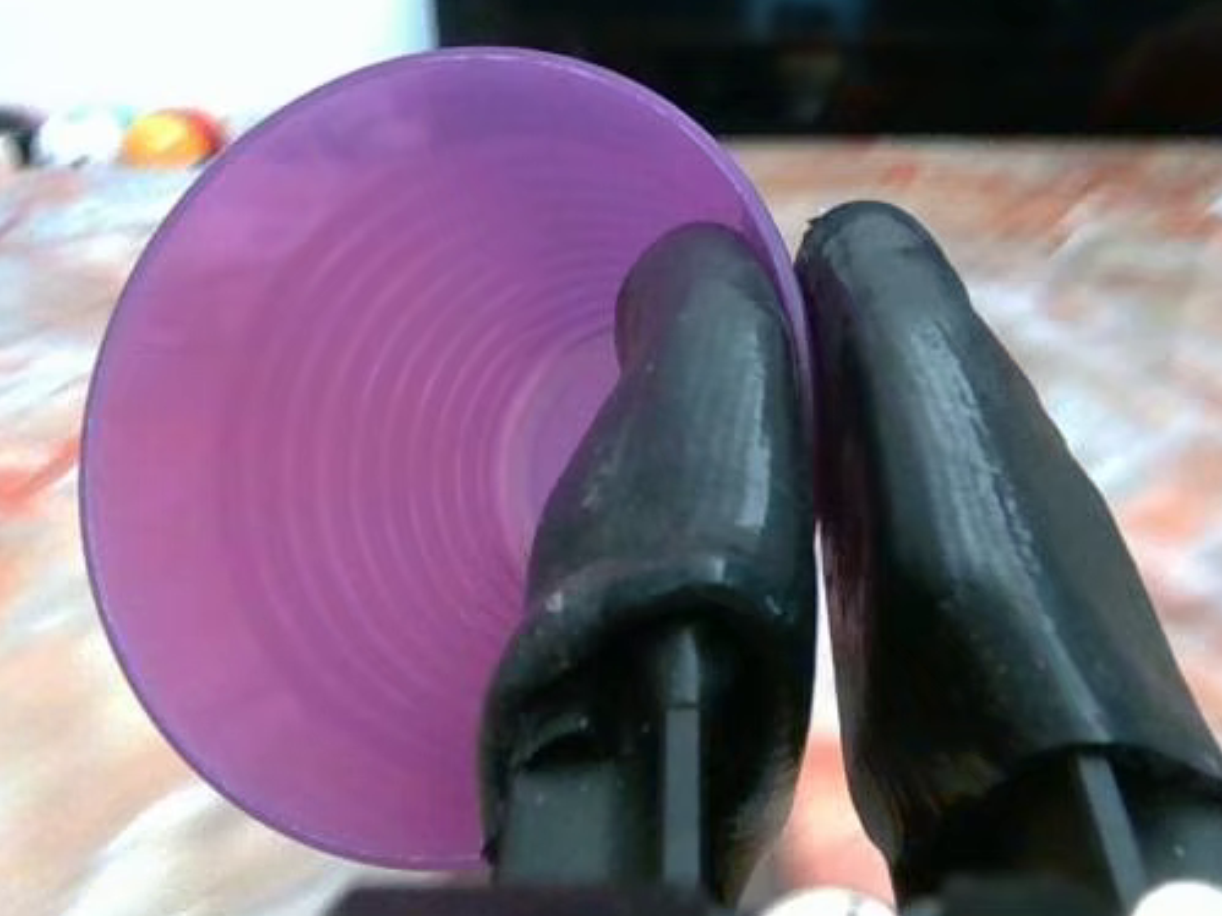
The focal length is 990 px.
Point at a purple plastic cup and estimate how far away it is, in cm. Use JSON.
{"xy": [356, 366], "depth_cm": 13.1}
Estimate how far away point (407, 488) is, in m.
0.137
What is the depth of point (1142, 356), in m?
0.443
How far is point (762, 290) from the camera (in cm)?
7.9
